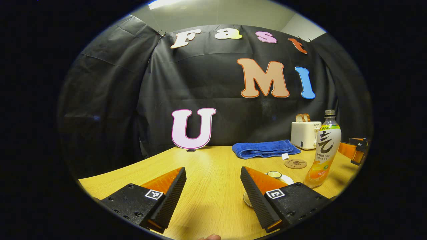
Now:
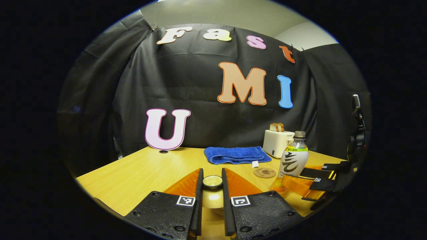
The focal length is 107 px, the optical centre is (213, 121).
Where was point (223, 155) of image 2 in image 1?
[252, 149]
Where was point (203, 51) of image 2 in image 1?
[218, 51]
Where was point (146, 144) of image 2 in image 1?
[174, 145]
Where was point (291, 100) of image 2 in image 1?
[312, 90]
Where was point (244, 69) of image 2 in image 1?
[261, 63]
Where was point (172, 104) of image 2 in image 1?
[196, 104]
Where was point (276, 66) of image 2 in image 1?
[290, 58]
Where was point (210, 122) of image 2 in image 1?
[237, 118]
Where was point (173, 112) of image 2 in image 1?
[199, 112]
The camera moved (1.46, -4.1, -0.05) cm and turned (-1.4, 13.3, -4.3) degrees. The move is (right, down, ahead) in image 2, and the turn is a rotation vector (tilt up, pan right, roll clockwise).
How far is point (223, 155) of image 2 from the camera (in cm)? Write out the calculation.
Same point in image 1: (252, 149)
Lens distortion: too large to triangulate
Depth by eye ≈ 51.2 cm
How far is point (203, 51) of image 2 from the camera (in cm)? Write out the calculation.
Same point in image 1: (218, 51)
Lens distortion: too large to triangulate
Depth by eye ≈ 66.6 cm
